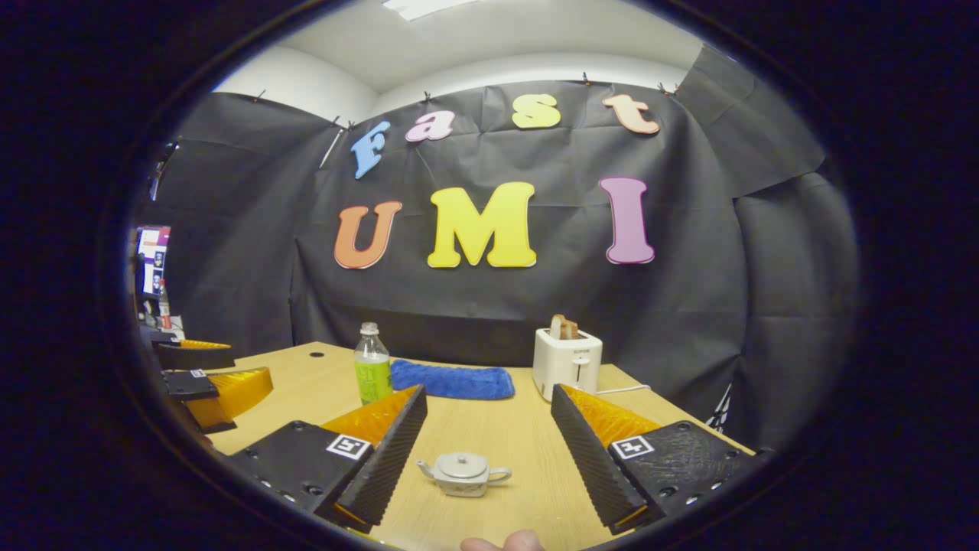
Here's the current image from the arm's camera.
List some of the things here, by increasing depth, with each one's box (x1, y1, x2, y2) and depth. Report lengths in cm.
1. green plastic bottle: [354, 322, 393, 405], 33.2 cm
2. white toaster: [532, 328, 602, 402], 46.0 cm
3. blue towel: [391, 359, 515, 399], 56.7 cm
4. yellow letter M: [428, 182, 536, 268], 75.2 cm
5. orange letter U: [334, 201, 402, 269], 85.4 cm
6. blue letter F: [350, 121, 391, 179], 95.1 cm

